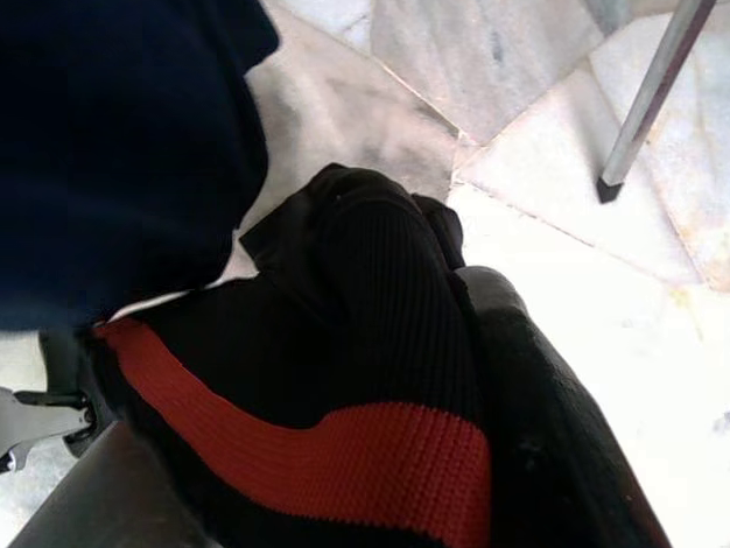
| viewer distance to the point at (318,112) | 61.7 centimeters. |
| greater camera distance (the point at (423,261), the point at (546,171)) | The point at (546,171). |
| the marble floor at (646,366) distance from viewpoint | 65.8 centimeters. |
